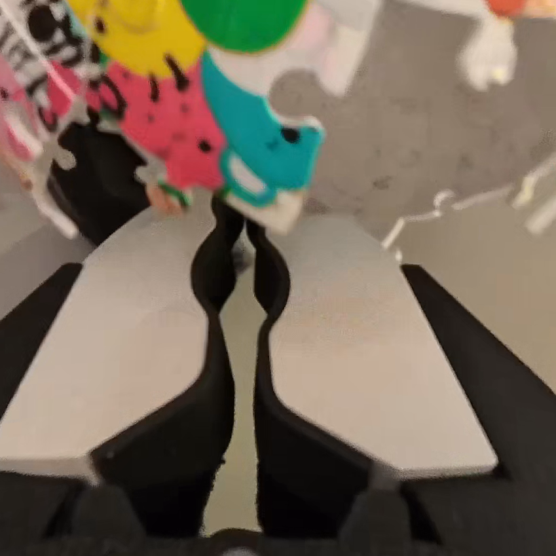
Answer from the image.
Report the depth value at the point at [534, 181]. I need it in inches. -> 2.8 in
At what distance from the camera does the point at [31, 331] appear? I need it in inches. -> 3.1 in
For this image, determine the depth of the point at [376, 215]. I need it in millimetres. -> 70 mm
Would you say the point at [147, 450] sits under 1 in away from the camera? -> No
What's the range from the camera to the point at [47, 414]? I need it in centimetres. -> 6.9 cm
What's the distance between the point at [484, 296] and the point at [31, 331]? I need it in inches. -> 7.2 in
